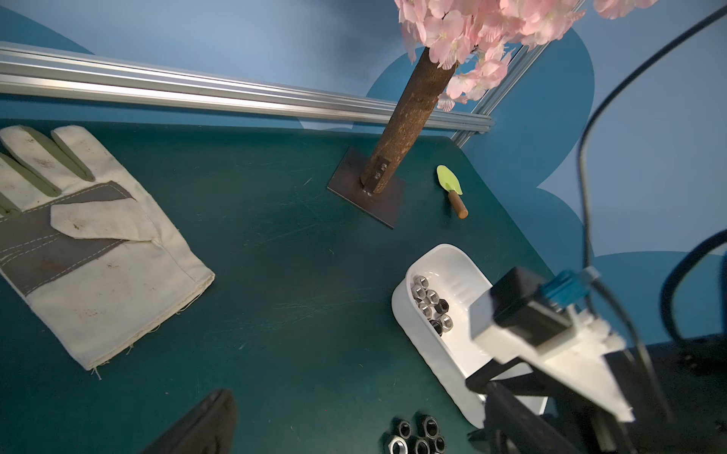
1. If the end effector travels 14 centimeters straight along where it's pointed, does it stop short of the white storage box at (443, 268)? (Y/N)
Y
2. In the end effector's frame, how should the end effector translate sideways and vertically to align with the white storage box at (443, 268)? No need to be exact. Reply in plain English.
The sideways and vertical offset from the gripper's axis to the white storage box at (443, 268) is 14 centimeters right and 15 centimeters down.
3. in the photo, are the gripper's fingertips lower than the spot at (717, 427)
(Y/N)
N.
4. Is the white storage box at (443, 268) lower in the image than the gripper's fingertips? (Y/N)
N.
